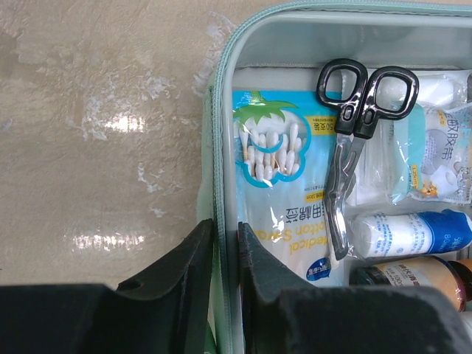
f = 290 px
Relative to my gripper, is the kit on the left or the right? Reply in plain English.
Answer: Pretty sure it's right.
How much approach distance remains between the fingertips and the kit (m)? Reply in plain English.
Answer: I'd say 0.061 metres.
